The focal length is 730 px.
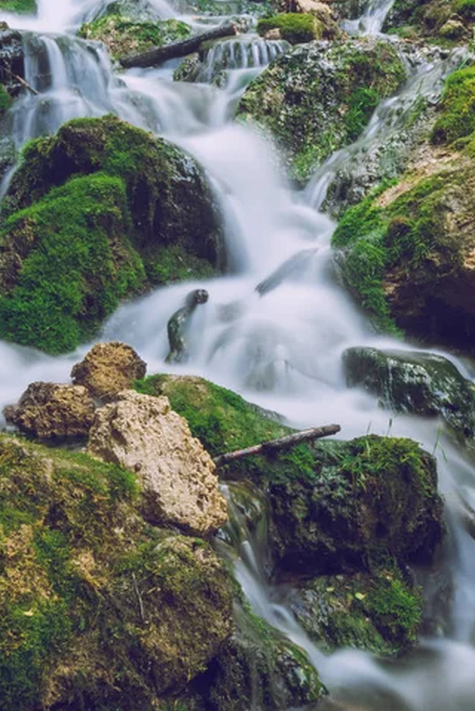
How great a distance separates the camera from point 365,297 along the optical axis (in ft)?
22.4

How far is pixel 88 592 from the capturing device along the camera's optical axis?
273cm

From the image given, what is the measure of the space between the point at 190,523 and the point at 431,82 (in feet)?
24.5

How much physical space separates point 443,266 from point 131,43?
26.7 ft

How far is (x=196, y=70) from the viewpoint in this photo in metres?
10.9

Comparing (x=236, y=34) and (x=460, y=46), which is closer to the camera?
(x=460, y=46)

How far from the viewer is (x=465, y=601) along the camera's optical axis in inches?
164

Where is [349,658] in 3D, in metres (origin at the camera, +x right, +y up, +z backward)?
(0.54, -1.47, -3.58)

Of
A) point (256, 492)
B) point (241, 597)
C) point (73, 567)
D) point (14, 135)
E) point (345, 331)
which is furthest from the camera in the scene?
point (14, 135)

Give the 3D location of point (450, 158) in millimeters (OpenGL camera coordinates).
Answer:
(2158, 2003, -7377)

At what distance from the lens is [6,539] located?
2.70 meters

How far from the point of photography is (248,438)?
169 inches

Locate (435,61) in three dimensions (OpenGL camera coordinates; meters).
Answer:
(2.63, 3.91, -9.64)

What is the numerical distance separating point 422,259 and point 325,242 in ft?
4.89

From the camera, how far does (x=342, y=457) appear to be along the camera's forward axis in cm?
427

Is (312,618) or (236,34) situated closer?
(312,618)

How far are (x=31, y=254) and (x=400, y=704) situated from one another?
4.62 meters

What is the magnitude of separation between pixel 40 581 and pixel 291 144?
756 cm

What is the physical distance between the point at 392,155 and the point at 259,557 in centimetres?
568

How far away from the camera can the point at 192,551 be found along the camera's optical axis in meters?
2.97

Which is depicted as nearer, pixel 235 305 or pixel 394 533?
pixel 394 533

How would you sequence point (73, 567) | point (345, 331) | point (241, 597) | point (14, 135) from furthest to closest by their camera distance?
point (14, 135) > point (345, 331) > point (241, 597) > point (73, 567)

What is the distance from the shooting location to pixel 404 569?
422cm
